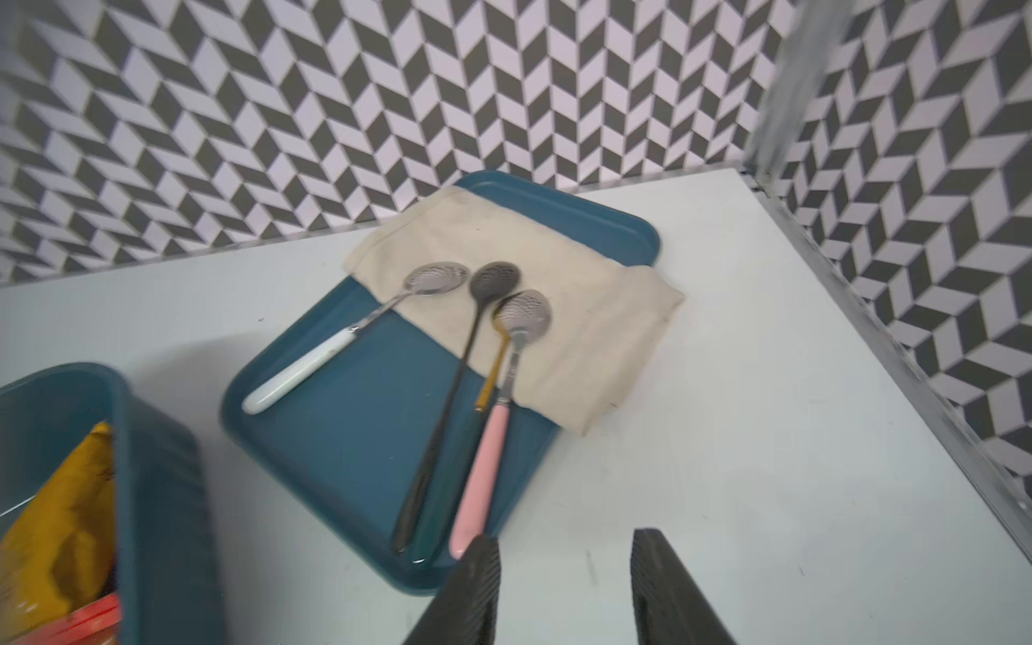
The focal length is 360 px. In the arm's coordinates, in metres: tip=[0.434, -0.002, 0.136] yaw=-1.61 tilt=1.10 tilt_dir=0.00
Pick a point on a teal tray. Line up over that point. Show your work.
Teal tray: pixel (342, 437)
Where the gripper would land: (547, 581)
Gap right in the picture ≈ -0.159 m
Gap up in the picture ≈ 0.087 m
Picture right, in the arm's axes = (cos(yaw), sin(yaw)) = (cos(-1.61), sin(-1.61)) = (-0.039, -0.999)
Picture up, in the arm's axes = (-sin(yaw), cos(yaw)) = (0.999, -0.039)
Move = gap right · picture right + gap up · picture up = -0.159 · (-0.039, -0.999) + 0.087 · (0.999, -0.039) = (0.093, 0.155) m
Target = tip + move = (0.434, -0.002) + (0.093, 0.155) = (0.527, 0.153) m
Distance to move = √(0.093² + 0.155²) = 0.181 m
Lined up already (within 0.02 m)? 0.181 ≥ 0.02, so no
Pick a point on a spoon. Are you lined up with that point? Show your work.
Spoon: pixel (438, 276)
Where the gripper would land: (547, 581)
Gap right in the picture ≈ -0.099 m
Gap up in the picture ≈ 0.231 m
Picture right, in the arm's axes = (cos(yaw), sin(yaw)) = (cos(-1.61), sin(-1.61)) = (-0.039, -0.999)
Picture up, in the arm's axes = (-sin(yaw), cos(yaw)) = (0.999, -0.039)
Move = gap right · picture right + gap up · picture up = -0.099 · (-0.039, -0.999) + 0.231 · (0.999, -0.039) = (0.235, 0.090) m
Target = tip + move = (0.434, -0.002) + (0.235, 0.090) = (0.669, 0.088) m
Distance to move = √(0.235² + 0.090²) = 0.252 m
Lined up (within 0.02 m)? 0.252 ≥ 0.02, so no
